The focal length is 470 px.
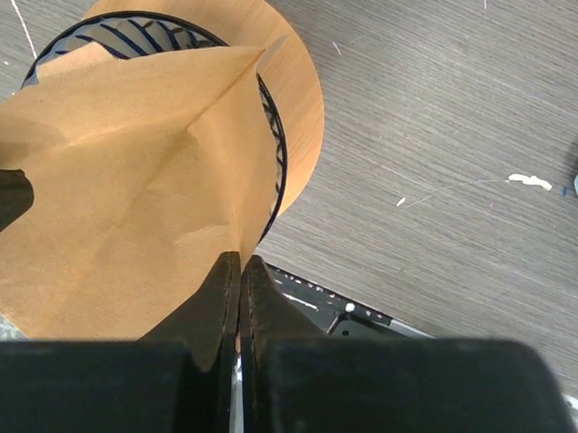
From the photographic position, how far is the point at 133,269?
6.32 inches

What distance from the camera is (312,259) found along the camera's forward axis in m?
0.39

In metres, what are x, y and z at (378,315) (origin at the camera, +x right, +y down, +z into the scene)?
(0.076, 0.085, 0.411)

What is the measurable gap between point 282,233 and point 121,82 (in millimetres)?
265

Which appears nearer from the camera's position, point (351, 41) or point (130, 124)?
point (130, 124)

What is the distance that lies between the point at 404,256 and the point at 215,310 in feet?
1.01

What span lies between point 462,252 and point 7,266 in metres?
0.33

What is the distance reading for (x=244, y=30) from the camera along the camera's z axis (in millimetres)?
183

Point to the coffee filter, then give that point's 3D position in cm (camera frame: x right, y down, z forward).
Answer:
[121,190], at (-5.7, -0.9, 15.4)

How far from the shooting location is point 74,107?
0.422ft

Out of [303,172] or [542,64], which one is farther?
[542,64]

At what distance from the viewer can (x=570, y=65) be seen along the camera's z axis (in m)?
0.32

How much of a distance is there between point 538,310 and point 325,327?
174mm

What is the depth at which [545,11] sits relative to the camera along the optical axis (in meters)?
0.30

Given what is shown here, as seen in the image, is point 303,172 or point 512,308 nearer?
point 303,172

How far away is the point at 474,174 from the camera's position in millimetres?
353

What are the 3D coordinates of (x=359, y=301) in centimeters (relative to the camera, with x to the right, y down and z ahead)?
(5.9, 7.2, 40.5)

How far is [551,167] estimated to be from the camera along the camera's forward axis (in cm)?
34.8
